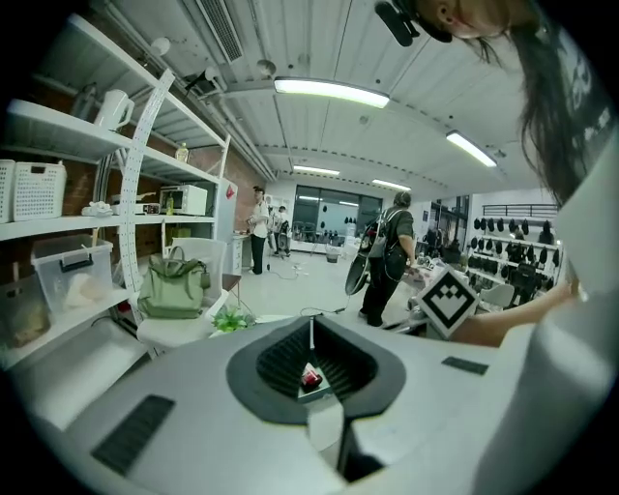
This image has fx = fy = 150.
Range to the bottle seen at x=310, y=378? Roughly is fine. Reply in plain English. -> Its depth is about 27 centimetres.
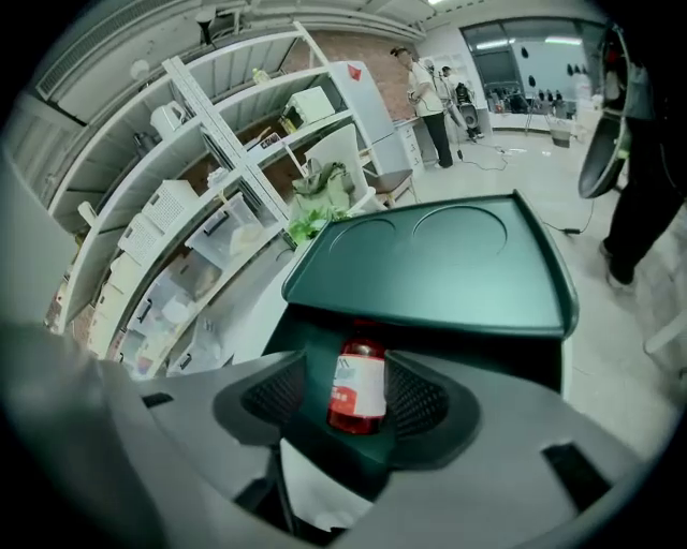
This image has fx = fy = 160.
Range to the dark green box seen at x=429, y=262? Roughly is fine. Reply in plain English. -> Its depth is about 12 centimetres.
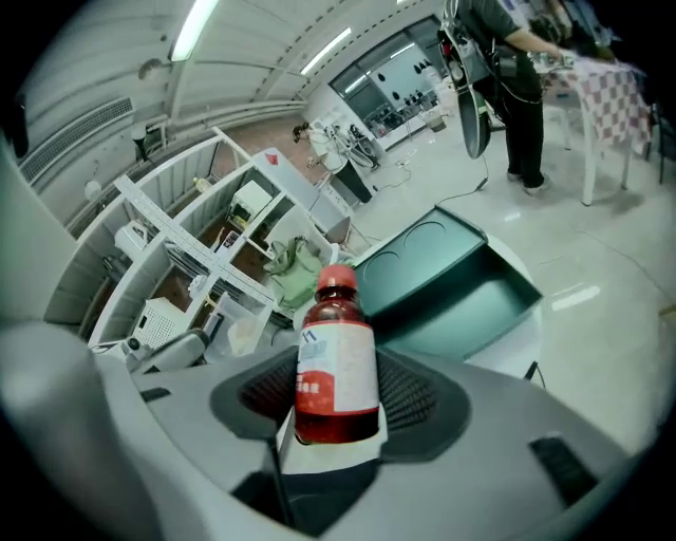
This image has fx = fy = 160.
Range to the small bottle seen at x=335, y=353? Roughly is fine. Reply in plain English. -> Its depth is about 8 centimetres.
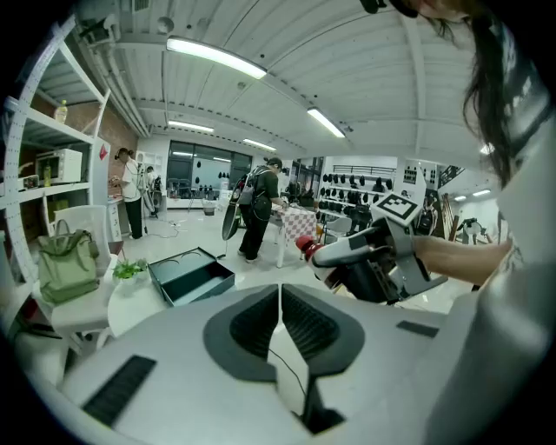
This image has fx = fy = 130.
Range to the green box seen at x=189, y=275? Roughly is fine. Reply in plain English. -> Its depth is about 39 centimetres.
